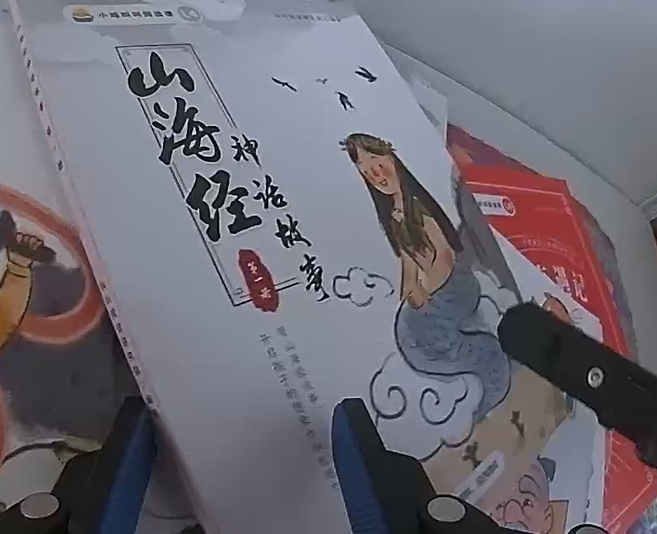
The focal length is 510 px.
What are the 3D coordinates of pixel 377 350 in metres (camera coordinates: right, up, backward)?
(0.016, -0.026, -0.156)

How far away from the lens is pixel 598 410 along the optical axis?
0.132 meters

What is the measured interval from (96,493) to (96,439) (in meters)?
0.033

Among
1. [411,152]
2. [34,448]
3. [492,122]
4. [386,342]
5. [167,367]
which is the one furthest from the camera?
[492,122]

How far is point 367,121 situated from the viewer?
201 millimetres

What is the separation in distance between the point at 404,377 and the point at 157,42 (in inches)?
5.58

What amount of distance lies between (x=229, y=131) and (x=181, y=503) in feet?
0.374

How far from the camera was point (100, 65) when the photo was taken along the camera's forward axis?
14.1cm

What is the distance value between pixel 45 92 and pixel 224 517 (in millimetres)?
129

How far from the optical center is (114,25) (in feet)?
0.498

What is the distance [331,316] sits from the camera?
15.1 cm

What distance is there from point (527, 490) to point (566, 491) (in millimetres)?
36

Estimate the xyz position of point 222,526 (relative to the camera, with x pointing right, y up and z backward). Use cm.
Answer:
(-2.4, -6.3, -10.9)

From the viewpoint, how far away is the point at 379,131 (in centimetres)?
20.2

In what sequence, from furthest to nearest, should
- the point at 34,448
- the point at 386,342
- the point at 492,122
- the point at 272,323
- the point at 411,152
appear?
the point at 492,122 > the point at 411,152 > the point at 386,342 > the point at 272,323 > the point at 34,448

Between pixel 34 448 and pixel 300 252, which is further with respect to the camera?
pixel 300 252

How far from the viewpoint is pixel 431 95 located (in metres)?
0.298

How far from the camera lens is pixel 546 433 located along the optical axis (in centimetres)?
19.9

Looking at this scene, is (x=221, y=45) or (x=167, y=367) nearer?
(x=167, y=367)

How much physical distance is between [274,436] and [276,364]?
0.77 inches

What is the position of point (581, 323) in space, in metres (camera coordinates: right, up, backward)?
(0.140, -0.029, -0.251)

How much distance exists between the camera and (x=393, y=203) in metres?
0.187

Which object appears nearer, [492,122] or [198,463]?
[198,463]
